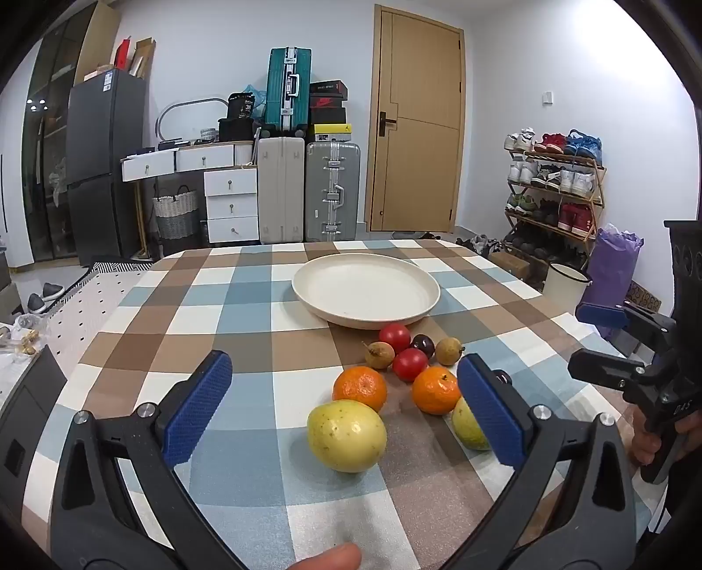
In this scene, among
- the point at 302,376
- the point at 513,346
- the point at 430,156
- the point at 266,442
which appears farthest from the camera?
the point at 430,156

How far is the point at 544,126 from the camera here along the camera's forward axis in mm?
1270

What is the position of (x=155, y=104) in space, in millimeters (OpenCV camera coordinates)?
(-1541, -1393, 1466)

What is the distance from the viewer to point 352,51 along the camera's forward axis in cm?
166.2

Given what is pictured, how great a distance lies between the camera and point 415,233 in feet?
7.820

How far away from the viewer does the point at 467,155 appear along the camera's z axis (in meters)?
2.211

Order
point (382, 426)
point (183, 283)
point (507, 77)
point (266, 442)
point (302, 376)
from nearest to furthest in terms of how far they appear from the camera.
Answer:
1. point (382, 426)
2. point (266, 442)
3. point (302, 376)
4. point (183, 283)
5. point (507, 77)

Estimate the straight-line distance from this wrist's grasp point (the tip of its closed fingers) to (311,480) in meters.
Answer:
0.104

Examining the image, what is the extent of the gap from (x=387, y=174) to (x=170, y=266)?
2.074m

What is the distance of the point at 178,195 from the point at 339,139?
112.9cm

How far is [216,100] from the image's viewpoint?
1.586m

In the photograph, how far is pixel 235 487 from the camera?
0.410 feet

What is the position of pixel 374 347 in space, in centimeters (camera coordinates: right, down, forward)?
(2.8, 6.7, 24.1)

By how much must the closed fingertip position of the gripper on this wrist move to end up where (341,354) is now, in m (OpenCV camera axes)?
(-0.002, 0.046, 0.133)

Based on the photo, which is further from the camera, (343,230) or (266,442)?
(343,230)

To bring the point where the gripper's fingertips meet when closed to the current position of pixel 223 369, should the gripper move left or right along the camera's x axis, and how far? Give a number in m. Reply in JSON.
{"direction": "left", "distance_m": 0.049}

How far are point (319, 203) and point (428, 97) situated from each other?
145.4cm

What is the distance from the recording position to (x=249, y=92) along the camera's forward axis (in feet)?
4.569

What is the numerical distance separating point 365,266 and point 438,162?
86.98 inches

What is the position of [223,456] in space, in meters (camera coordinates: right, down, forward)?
(-0.086, 0.130, 0.145)

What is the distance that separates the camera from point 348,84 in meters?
1.795

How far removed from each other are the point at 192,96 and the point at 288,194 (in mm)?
1235

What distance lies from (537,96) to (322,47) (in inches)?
67.02

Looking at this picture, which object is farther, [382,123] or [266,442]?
[382,123]

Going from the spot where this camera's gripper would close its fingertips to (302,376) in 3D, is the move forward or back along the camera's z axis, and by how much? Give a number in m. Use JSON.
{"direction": "forward", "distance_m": 0.102}

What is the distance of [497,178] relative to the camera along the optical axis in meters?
1.879

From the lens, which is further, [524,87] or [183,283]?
[524,87]
